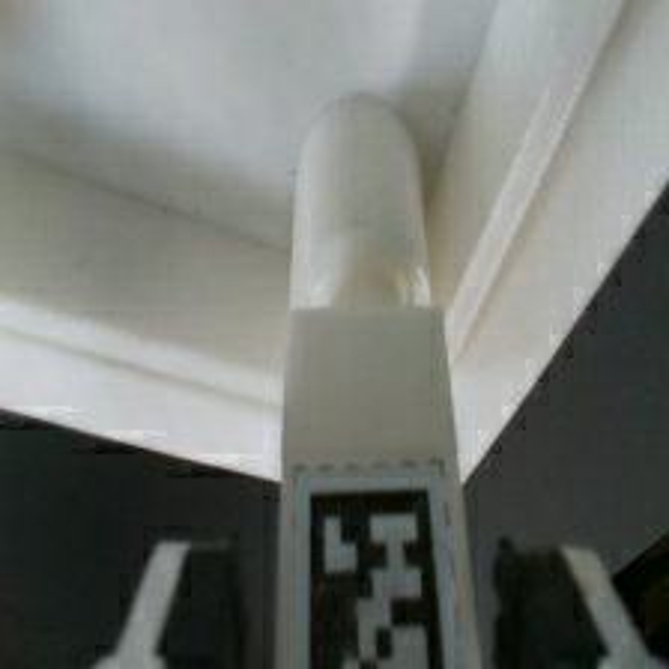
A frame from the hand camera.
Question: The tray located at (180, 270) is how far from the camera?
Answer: 0.125 m

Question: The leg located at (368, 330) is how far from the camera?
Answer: 0.080 m

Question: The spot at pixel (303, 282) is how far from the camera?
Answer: 0.108 m

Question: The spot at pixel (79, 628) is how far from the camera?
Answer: 0.280 m

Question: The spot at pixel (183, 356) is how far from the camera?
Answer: 0.117 m

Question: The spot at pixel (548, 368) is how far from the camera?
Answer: 0.171 m

